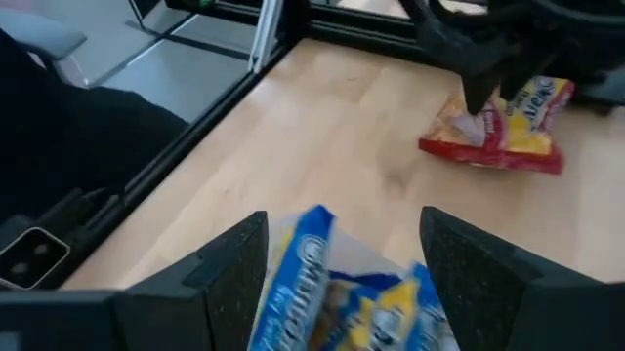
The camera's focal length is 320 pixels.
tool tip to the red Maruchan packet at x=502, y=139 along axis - 181 mm
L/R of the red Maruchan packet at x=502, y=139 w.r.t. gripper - right
